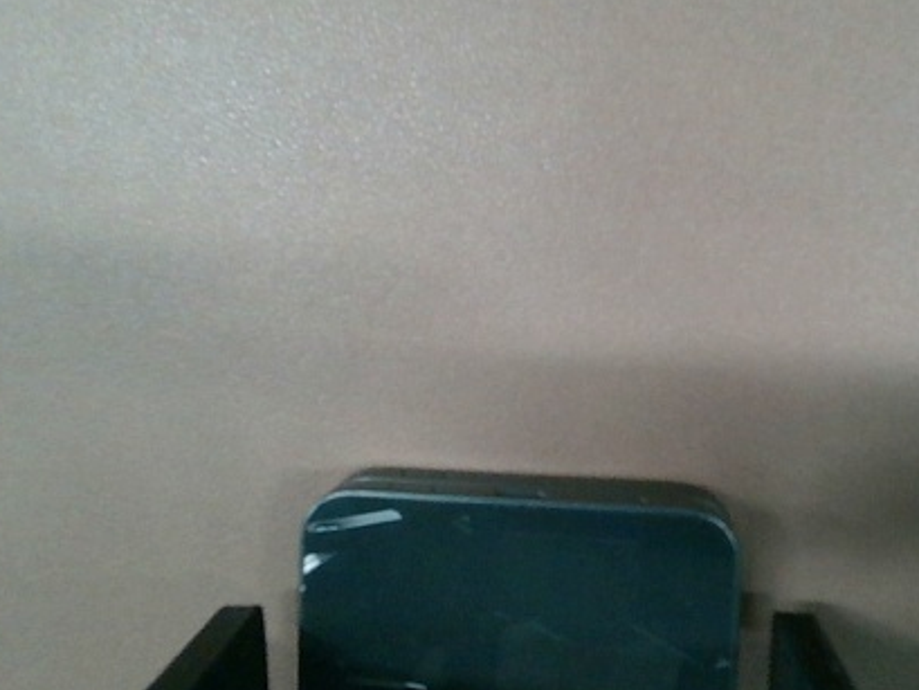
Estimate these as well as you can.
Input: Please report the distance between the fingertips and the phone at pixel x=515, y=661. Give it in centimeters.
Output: about 3cm
